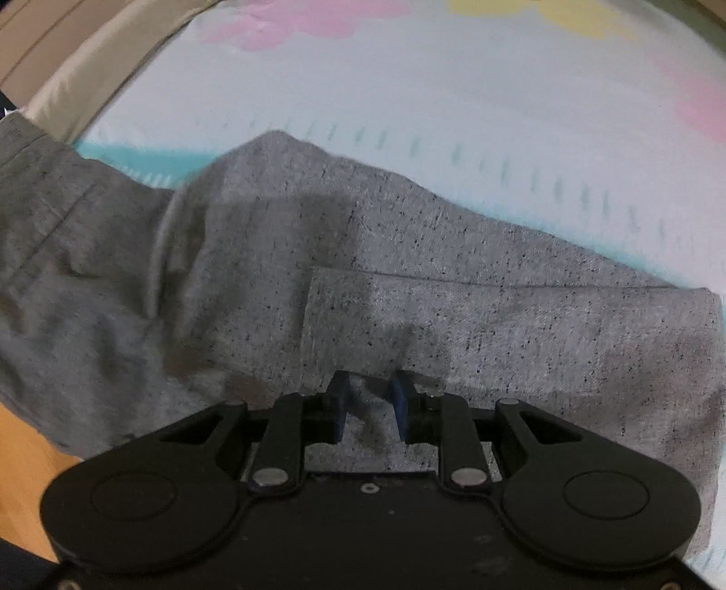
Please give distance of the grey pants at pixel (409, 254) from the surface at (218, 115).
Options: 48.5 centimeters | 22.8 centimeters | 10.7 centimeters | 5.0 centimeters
22.8 centimeters
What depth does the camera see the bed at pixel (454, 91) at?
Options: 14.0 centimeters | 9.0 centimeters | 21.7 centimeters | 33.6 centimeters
21.7 centimeters
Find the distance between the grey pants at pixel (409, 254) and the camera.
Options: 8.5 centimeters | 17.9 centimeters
17.9 centimeters
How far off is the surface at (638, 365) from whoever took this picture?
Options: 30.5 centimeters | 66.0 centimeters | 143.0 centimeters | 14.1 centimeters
14.1 centimeters
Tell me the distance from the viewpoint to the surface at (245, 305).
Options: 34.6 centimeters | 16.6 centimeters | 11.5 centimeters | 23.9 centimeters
16.6 centimeters
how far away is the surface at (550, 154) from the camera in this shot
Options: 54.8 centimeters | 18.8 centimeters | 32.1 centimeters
18.8 centimeters
